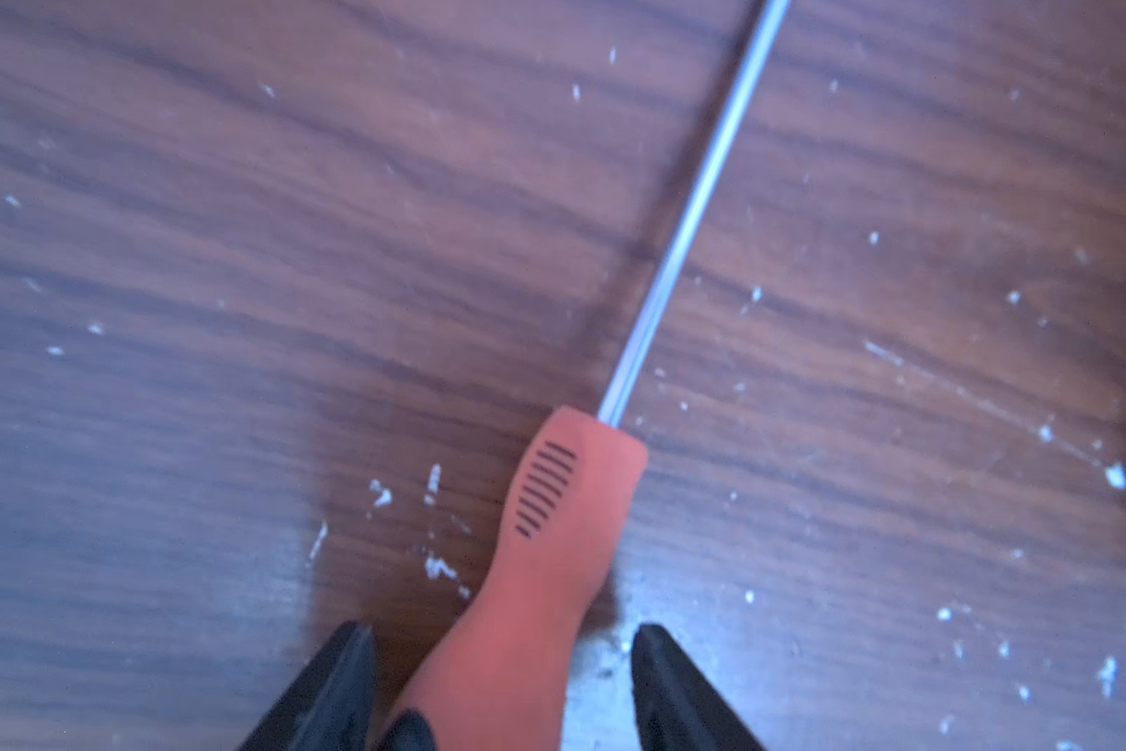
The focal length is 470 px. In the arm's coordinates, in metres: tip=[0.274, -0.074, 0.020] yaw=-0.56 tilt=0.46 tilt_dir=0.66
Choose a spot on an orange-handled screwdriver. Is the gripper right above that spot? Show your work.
Orange-handled screwdriver: pixel (552, 533)
Going straight down, the gripper lands at: (496, 630)
Offset right in the picture: about 0.006 m
Offset up in the picture: about 0.024 m
Picture right, in the arm's axes = (cos(yaw), sin(yaw)) = (cos(-0.56), sin(-0.56)) = (0.847, -0.531)
Picture up, in the arm's axes = (-sin(yaw), cos(yaw)) = (0.531, 0.847)
Move = offset right * picture right + offset up * picture up = 0.006 * (0.847, -0.531) + 0.024 * (0.531, 0.847) = (0.018, 0.017) m
New position = tip + move = (0.274, -0.074) + (0.018, 0.017) = (0.292, -0.057) m
Length of the move = sqrt(0.018^2 + 0.017^2) = 0.025 m
Lined up (within 0.02 m)? 0.025 >= 0.02, so no
